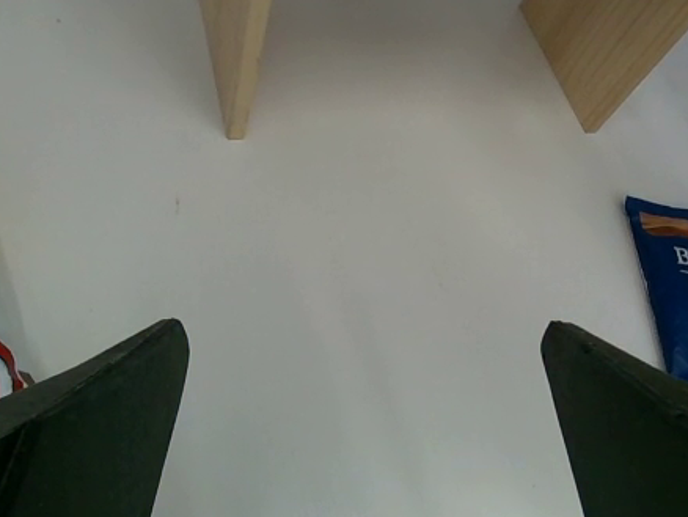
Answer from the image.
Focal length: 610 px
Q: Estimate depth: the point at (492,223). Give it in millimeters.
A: 551 millimeters from the camera.
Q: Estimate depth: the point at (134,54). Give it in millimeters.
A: 542 millimeters from the camera.
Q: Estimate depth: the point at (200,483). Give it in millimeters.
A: 385 millimeters from the camera.
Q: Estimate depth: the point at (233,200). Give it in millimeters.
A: 494 millimeters from the camera.
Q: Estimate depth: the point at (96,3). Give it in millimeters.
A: 561 millimeters from the camera.
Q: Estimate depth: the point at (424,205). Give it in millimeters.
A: 543 millimeters from the camera.
